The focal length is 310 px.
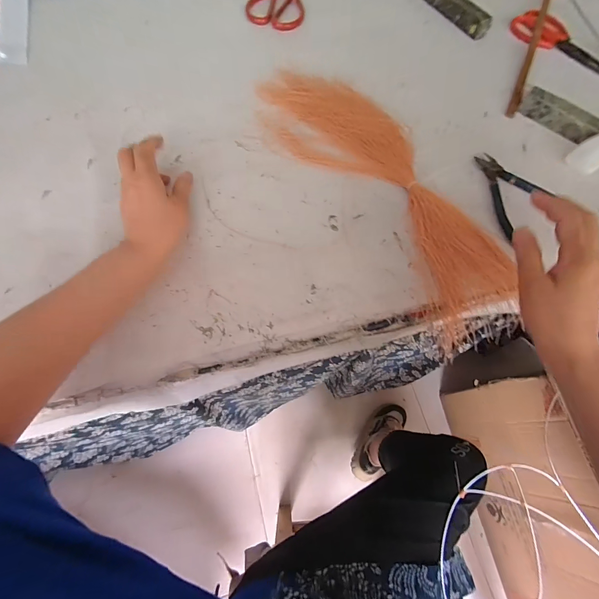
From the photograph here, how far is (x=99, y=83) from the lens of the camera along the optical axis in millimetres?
509

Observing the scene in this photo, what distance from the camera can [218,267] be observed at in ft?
1.239

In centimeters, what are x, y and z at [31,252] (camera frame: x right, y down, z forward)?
(-30.2, -5.3, 37.0)

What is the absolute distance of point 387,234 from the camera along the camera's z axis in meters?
0.402

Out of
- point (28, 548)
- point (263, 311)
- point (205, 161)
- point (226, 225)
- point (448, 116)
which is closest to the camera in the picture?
point (28, 548)

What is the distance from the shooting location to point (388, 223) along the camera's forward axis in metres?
0.408

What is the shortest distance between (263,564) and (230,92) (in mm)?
759

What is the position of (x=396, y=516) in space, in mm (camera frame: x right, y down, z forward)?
(227, 509, 706)

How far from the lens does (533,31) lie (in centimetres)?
59.3

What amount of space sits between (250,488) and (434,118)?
1.079m

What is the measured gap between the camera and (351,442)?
1020mm

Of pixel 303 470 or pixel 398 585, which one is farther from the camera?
pixel 303 470

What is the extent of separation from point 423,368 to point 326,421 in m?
0.423

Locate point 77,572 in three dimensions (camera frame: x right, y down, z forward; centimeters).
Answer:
(-13.0, 16.0, 18.3)

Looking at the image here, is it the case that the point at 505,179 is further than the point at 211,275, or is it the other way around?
the point at 505,179

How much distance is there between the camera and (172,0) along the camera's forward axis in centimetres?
58.6

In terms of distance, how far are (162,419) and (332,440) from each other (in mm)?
657

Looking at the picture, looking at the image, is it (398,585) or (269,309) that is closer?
(269,309)

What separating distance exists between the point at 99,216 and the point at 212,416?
37.1 centimetres

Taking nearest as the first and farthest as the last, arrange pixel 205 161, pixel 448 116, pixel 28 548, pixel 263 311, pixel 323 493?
pixel 28 548 < pixel 263 311 < pixel 205 161 < pixel 448 116 < pixel 323 493

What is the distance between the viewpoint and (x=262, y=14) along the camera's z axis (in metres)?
0.589

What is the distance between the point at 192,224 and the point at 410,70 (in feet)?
1.470

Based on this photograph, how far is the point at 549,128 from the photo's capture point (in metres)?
0.495
